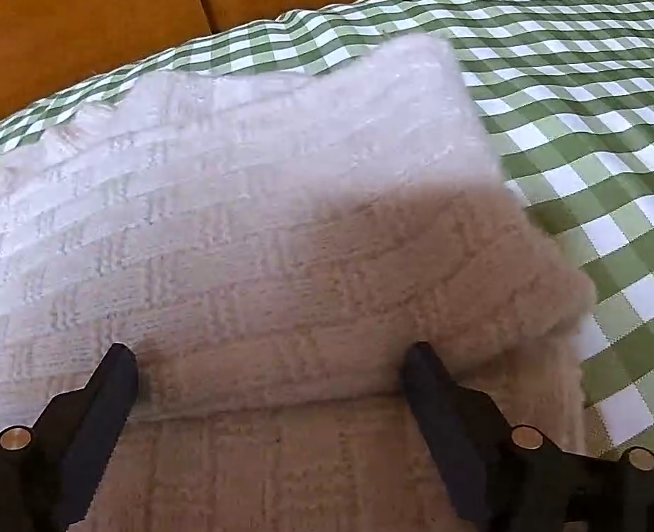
Depth estimate for the spot at pixel (40, 4), please. Answer in inches. Answer: approximately 12.4 in
I'd like the distance from the camera to the spot at pixel (501, 280). Answer in inches. Answer: approximately 4.4 in
How far away from the viewer does the spot at pixel (488, 64) sit? Answer in inches. Answer: approximately 8.7 in
The spot at pixel (350, 229) vs the spot at pixel (521, 238): is the first one farther from the camera? (yes/no) Answer: yes
Under 4.3 in from the camera, the spot at pixel (427, 116)? (yes/no) Answer: no
Estimate how far from the lens the spot at pixel (393, 310) is. Answer in inches. Answer: approximately 4.7 in
distance the spot at pixel (501, 280) and the spot at pixel (427, 116)
Answer in inches. Answer: approximately 2.8 in
Can you estimate how far the spot at pixel (40, 4) is from the spot at pixel (393, 310)? Answer in inches. Answer: approximately 18.0 in
